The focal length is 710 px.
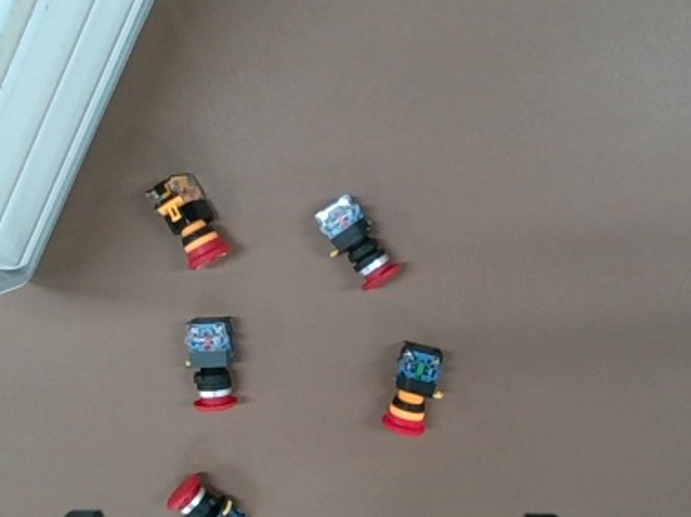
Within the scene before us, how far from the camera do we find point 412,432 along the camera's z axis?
0.60 m

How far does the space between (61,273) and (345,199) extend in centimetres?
25.9

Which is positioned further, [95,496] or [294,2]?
[95,496]

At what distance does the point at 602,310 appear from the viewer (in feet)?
1.99

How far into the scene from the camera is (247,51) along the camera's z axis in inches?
23.17

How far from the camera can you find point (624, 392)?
61.4cm

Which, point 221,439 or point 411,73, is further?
point 221,439

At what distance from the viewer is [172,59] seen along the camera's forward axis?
592 millimetres

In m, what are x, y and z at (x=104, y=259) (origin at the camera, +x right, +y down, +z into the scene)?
(-0.209, 0.001, 0.616)

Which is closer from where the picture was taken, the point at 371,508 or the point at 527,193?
the point at 527,193

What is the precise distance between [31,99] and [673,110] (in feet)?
1.62

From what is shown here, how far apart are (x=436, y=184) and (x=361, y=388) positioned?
0.622 feet

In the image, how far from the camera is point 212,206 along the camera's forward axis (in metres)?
0.61

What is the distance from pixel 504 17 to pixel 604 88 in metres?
0.10

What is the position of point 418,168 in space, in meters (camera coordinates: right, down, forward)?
(0.061, -0.075, 0.596)

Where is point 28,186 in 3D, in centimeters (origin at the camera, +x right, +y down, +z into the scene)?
(-24.2, -5.5, 54.4)

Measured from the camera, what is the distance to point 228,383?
610 mm

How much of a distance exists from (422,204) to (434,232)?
0.084 feet

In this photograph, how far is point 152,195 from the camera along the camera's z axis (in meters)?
0.59

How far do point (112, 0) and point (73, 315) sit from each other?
0.27 metres

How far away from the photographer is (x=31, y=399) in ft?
2.08
